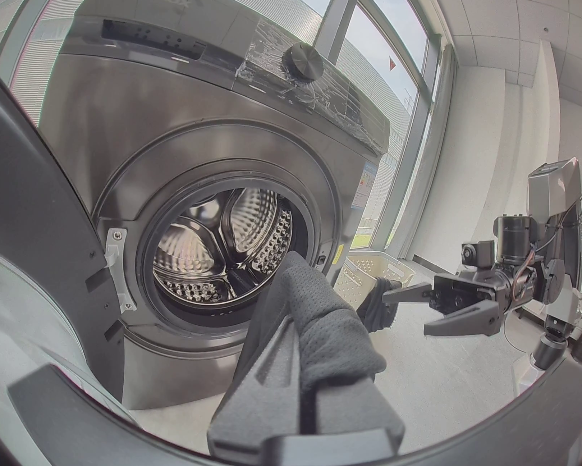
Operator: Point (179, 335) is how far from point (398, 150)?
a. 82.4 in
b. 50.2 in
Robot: a.
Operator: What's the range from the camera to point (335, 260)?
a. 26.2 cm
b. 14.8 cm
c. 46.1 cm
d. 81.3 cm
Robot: c.
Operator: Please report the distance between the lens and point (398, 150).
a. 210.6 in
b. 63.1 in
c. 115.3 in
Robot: b.
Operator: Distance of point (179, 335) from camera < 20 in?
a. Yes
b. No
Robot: a.
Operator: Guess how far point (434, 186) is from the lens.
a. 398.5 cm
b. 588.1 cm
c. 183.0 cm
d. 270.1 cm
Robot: c.
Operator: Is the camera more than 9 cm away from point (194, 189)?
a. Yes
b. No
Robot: a.
